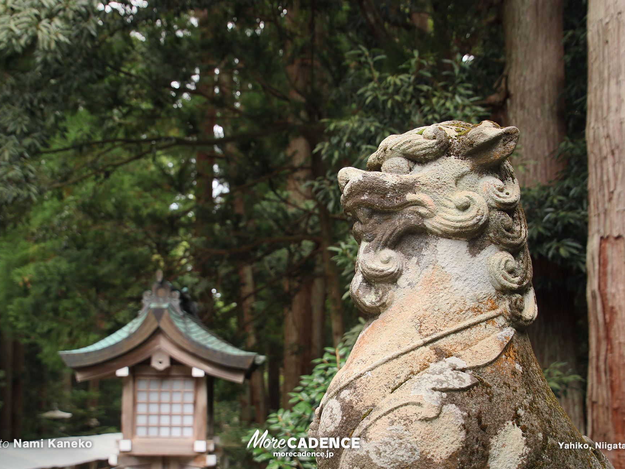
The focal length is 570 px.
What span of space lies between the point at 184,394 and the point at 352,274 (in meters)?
1.70

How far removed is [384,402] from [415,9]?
17.0ft

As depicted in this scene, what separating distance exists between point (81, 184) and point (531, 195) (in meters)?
5.40

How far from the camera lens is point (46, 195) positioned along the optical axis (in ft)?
23.4

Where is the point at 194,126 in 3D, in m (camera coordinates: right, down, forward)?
(-1.32, -1.20, 6.37)

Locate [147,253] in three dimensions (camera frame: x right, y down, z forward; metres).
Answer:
(-1.91, 0.22, 6.58)

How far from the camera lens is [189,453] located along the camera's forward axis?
397 cm

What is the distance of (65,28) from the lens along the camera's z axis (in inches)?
167

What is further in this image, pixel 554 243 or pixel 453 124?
pixel 554 243

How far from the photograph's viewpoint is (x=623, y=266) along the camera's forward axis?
3268 mm

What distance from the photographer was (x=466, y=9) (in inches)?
196

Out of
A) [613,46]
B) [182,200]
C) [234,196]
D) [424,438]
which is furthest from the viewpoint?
[182,200]

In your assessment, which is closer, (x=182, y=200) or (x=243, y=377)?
(x=243, y=377)

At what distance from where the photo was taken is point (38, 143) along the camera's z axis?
15.9 feet

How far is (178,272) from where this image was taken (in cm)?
666

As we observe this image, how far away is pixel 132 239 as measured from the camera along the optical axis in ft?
21.1

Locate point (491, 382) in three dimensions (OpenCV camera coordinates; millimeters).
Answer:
(541, 448, 1737)

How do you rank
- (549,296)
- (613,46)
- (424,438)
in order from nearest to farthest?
(424,438) → (613,46) → (549,296)

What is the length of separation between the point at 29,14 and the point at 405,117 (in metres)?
2.88

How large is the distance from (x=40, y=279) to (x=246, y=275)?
2768mm

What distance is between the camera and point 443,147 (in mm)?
1943

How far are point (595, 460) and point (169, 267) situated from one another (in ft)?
18.1

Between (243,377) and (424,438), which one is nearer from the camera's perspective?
(424,438)
